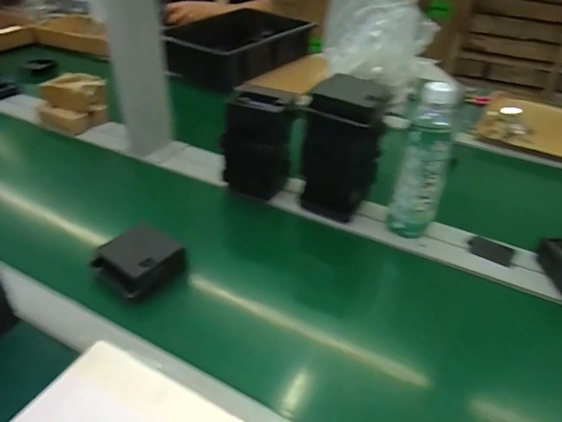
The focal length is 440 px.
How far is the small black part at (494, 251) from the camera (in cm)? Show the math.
Endpoints: (467, 241), (512, 259)
True size ~ 6.9 cm
Size in the image = sqrt((512 - 467)**2 + (259 - 241)**2) = 48 px
Distance = focal length * true size / size in the image = 440 * 6.9 / 48 = 63.2 cm
